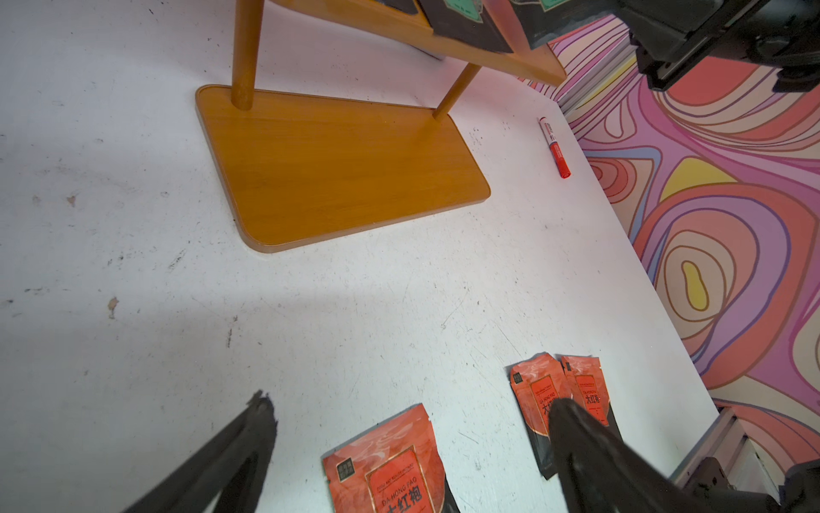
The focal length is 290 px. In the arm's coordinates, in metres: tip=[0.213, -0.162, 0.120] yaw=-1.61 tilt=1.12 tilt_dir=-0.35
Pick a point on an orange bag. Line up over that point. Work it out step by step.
Orange bag: at (385, 471)
Spot straight below the gripper: (317, 428)
Offset right in the image ≈ 0.047 m
Offset up in the image ≈ -0.022 m
Image right, in the arm's axes = (cos(yaw), sin(yaw)) = (cos(-1.61), sin(-1.61)) = (-0.039, -0.999)
Image up, in the arm's axes = (-sin(yaw), cos(yaw)) = (0.999, -0.039)
Move = offset right × image right + offset up × image up = 0.047 × (-0.039, -0.999) + (-0.022) × (0.999, -0.039) = (-0.024, -0.046) m
New position = tip + move = (0.213, -0.162) + (-0.024, -0.046) = (0.189, -0.208) m
Length of the move = √((-0.024)² + (-0.046)²) = 0.052 m
Lined up before the move (within 0.02 m)? 0.052 ≥ 0.02, so no
